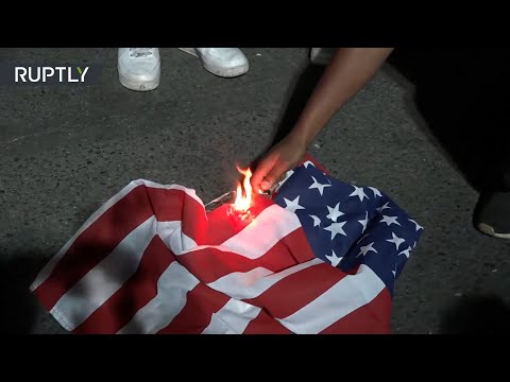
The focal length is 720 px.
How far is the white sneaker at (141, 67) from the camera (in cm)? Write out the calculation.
Opposite edges: (138, 47), (138, 91)
Physical size across the line of sight ≈ 16.7 cm
Apparent size = 91 - 47 = 44 px
Depth = focal length × physical size / apparent size = 720 × 16.7 / 44 = 273.3 cm
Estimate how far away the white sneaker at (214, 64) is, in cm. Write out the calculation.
Opposite edges: (180, 50), (241, 50)
Physical size across the line of sight ≈ 23.9 cm
Apparent size = 241 - 180 = 61 px
Depth = focal length × physical size / apparent size = 720 × 23.9 / 61 = 282.1 cm
